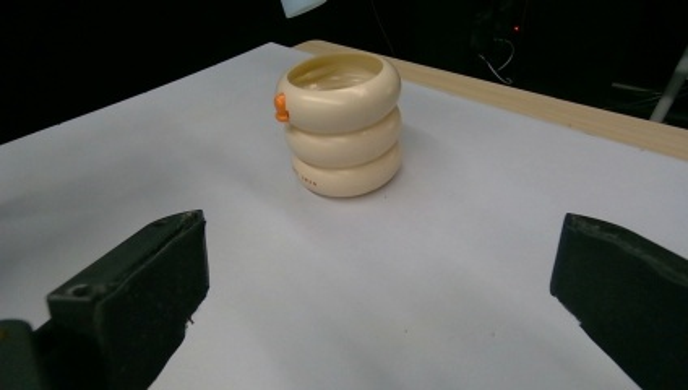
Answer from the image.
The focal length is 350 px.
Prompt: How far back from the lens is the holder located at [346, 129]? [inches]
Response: 10.4 in, roughly.

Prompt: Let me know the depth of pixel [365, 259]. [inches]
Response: Estimated at 10.3 in.

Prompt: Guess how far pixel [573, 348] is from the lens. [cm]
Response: It's 19.7 cm away.

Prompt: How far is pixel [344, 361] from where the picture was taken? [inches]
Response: Approximately 8.2 in.

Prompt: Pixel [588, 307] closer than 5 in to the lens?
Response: Yep.

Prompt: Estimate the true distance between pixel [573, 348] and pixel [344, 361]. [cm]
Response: roughly 13.0 cm

